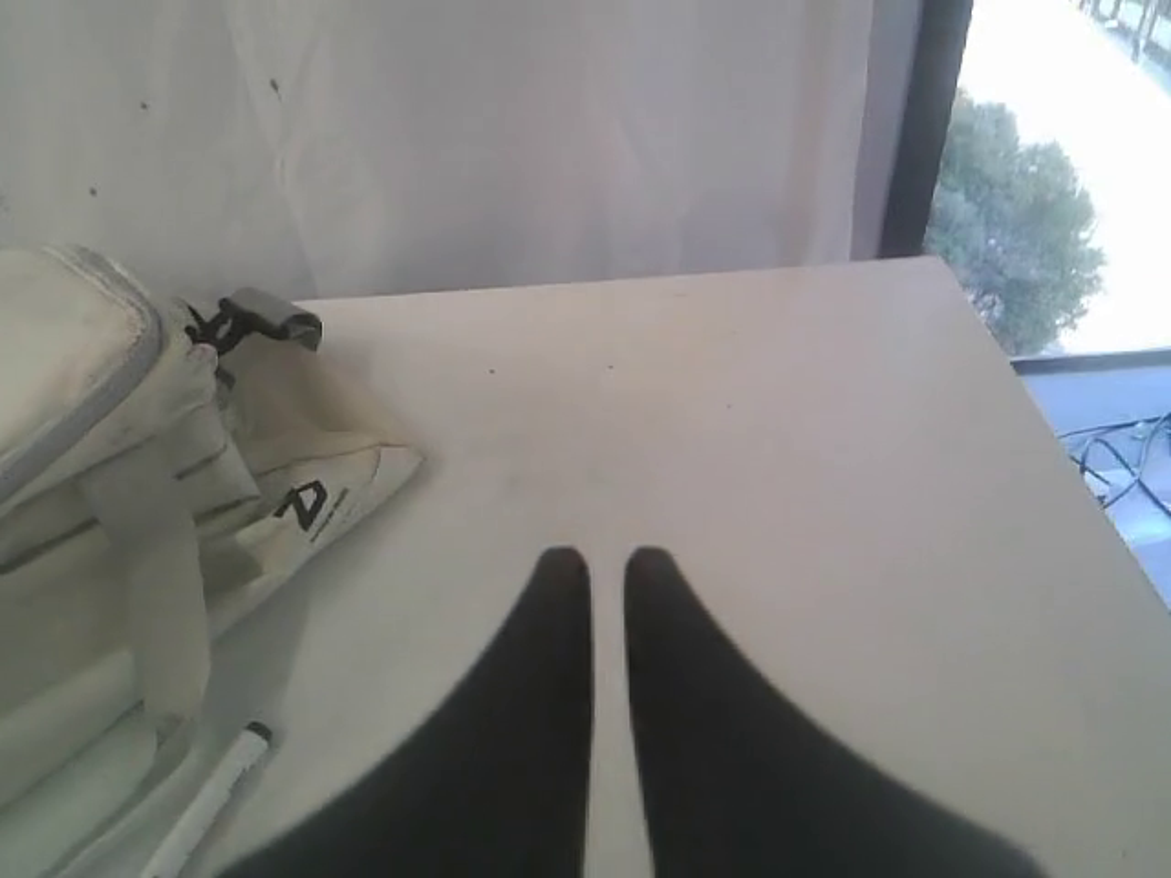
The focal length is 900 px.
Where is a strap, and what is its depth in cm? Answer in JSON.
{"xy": [132, 492], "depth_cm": 44.2}
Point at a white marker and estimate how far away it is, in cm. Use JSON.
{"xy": [242, 758], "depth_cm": 41.8}
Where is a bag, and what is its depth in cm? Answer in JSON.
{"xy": [185, 452], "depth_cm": 46.8}
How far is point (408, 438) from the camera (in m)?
0.589
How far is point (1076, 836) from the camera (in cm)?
37.5
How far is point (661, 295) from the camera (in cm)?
70.8
